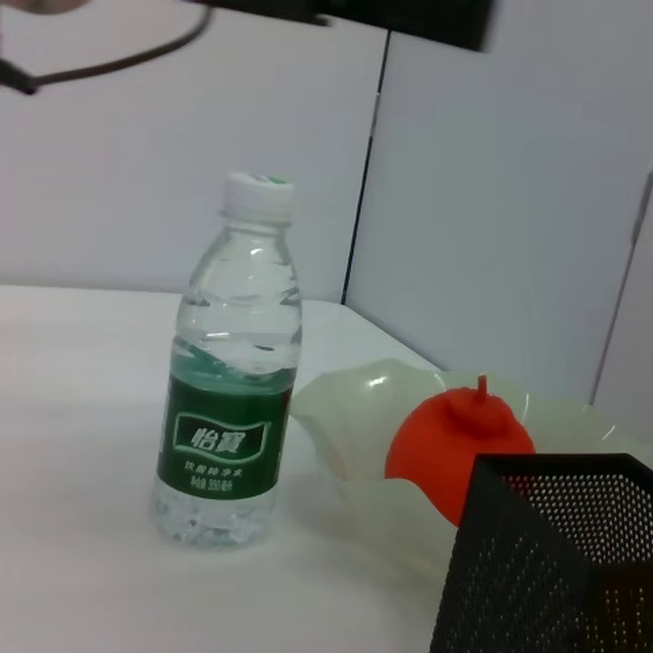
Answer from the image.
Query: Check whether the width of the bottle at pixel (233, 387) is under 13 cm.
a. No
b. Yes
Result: b
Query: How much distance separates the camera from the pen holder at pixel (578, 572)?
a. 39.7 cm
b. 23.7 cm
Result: b
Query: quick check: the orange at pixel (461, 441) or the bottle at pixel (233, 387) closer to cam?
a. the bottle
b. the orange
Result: a
